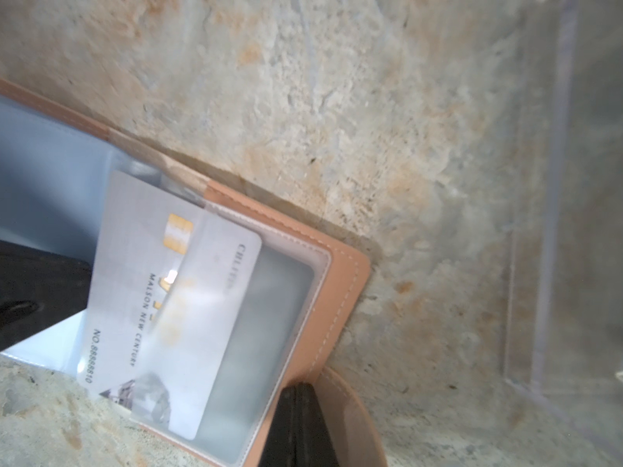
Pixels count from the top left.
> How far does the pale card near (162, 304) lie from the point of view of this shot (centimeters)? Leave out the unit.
9.6
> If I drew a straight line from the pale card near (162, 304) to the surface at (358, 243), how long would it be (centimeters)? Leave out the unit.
7.6
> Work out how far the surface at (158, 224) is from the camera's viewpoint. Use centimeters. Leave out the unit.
9.2
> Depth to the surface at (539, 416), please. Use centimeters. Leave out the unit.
8.8
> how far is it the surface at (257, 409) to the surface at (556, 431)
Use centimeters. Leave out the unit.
10.4
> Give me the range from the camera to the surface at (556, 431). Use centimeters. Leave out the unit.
8.8
